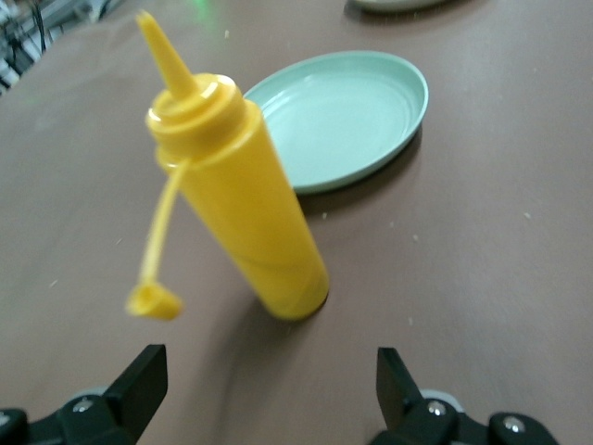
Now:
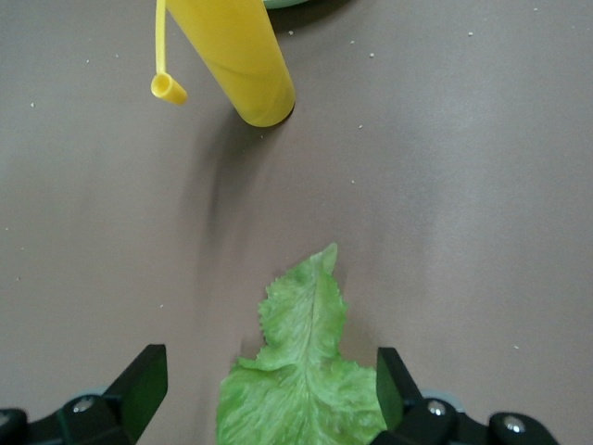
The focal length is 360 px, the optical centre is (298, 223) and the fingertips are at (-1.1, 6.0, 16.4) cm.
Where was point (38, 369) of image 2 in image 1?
out of view
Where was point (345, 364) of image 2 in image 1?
out of view
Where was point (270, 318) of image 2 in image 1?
out of view
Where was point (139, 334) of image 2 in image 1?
out of view
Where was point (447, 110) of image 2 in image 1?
[519, 303]
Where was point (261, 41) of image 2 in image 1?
[289, 231]
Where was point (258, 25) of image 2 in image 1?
[287, 216]
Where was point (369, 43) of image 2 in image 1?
[410, 225]
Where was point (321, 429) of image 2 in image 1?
out of view
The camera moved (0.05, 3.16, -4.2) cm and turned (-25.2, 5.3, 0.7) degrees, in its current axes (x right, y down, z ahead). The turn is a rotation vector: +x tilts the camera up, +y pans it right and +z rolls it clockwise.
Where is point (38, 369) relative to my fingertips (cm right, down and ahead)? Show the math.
Match in image 1: out of view, so can't triangulate
Estimated depth ≈ 27.4 cm
Right of the camera ≈ -20.1 cm
Down from the camera ≈ 11.2 cm
From the fingertips = (right, down, depth) - fingertips = (-20.1, 11.2, 27.4) - (-1.1, 6.0, 16.4) = (-19.0, 5.2, 11.0) cm
Would the fingertips close on that exact spot? no
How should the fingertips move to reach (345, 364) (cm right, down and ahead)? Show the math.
Match in image 1: out of view, so can't triangulate
Estimated depth ≈ 20.8 cm
Right of the camera = (x - centre x) × depth / focal length = (345 - 298) × 20.8 / 360 = 2.7 cm
Down from the camera = (y - centre y) × depth / focal length = (364 - 223) × 20.8 / 360 = 8.1 cm
From the fingertips = (right, down, depth) - fingertips = (2.7, 8.1, 20.8) - (-1.1, 6.0, 16.4) = (3.8, 2.1, 4.4) cm
Would the fingertips close on that exact spot? no
